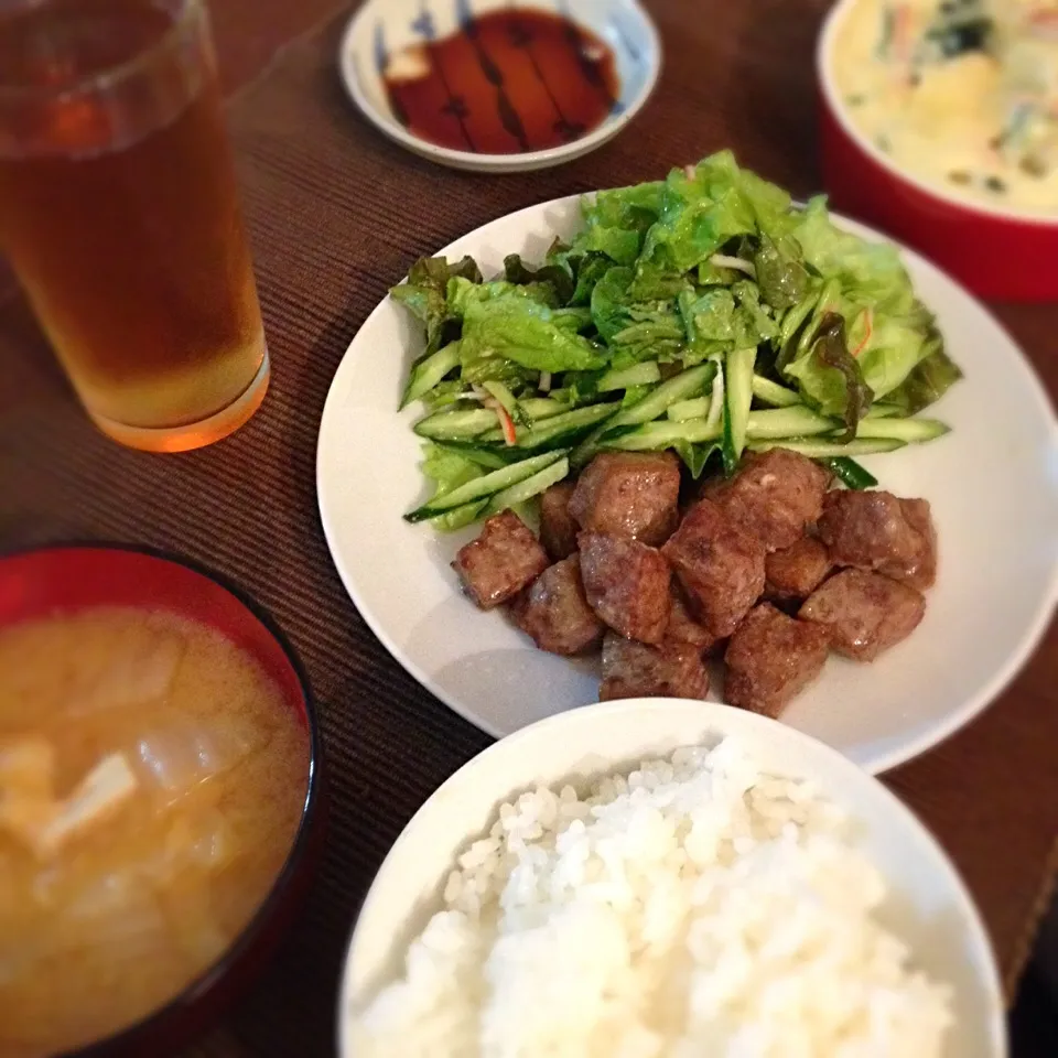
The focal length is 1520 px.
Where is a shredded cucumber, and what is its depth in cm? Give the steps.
Location: (485, 485)
Edges: (405, 519), (564, 453)
Size in the image = sqrt((564 - 405)**2 + (519 - 453)**2) = 172 px
Physical size ~ 5.6 cm
Distance = focal length * physical size / size in the image = 1520 * 5.6 / 172 = 49.5 cm
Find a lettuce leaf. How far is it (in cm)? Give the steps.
Location: (713, 212)
Edges: (644, 244), (779, 187)
Size in the image = sqrt((779 - 644)**2 + (244 - 187)**2) = 147 px
Physical size ~ 4.9 cm
Distance = focal length * physical size / size in the image = 1520 * 4.9 / 147 = 50.7 cm
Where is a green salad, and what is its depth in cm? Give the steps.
Location: (670, 345)
Edges: (410, 380), (926, 310)
Size in the image = sqrt((926 - 410)**2 + (380 - 310)**2) = 521 px
Physical size ~ 17.3 cm
Distance = focal length * physical size / size in the image = 1520 * 17.3 / 521 = 50.5 cm
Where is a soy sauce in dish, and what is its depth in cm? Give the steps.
Location: (505, 84)
Edges: (388, 93), (615, 75)
Size in the image = sqrt((615 - 388)**2 + (93 - 75)**2) = 228 px
Physical size ~ 8.8 cm
Distance = focal length * physical size / size in the image = 1520 * 8.8 / 228 = 58.7 cm
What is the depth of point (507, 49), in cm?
59.8
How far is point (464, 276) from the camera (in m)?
0.52
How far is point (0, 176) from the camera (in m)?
0.41
